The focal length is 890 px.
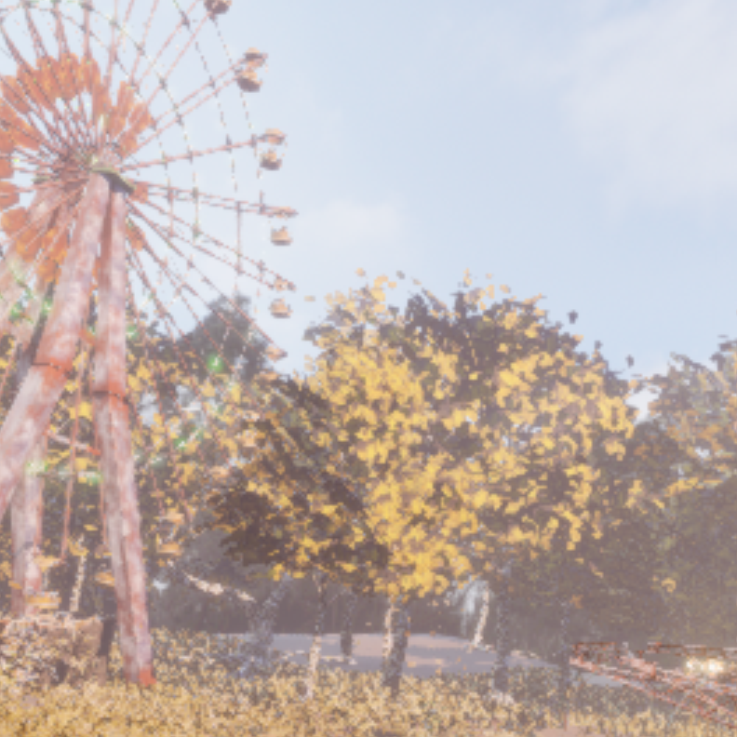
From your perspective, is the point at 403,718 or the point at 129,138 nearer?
the point at 403,718

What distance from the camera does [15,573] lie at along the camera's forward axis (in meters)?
49.9

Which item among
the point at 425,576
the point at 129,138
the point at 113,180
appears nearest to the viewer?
the point at 425,576

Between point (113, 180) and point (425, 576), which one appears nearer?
point (425, 576)

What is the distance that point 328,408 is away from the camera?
46.0 m

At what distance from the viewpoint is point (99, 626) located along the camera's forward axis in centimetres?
4726

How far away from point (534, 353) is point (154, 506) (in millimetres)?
33798

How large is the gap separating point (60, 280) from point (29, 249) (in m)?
3.66

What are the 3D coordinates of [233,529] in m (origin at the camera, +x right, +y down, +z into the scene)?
(-7.13, 8.69, 46.54)

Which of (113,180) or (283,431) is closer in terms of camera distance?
(283,431)

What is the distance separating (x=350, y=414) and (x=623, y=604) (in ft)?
144

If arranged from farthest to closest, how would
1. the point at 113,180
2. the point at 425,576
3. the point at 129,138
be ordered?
the point at 129,138, the point at 113,180, the point at 425,576

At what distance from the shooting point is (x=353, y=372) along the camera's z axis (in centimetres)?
4639

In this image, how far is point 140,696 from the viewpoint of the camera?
44302mm

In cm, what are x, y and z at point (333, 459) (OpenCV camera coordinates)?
(-204, 559, 5208)

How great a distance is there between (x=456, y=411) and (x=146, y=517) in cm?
2902

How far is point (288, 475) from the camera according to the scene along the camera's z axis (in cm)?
5037

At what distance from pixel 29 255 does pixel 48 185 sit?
152 inches

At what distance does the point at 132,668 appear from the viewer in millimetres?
46258

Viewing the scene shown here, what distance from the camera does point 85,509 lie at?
76.3m

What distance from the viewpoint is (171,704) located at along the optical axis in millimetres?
42144

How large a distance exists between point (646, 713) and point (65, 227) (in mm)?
58117

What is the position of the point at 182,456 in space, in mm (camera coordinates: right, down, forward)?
(-15406, 7698, 74041)
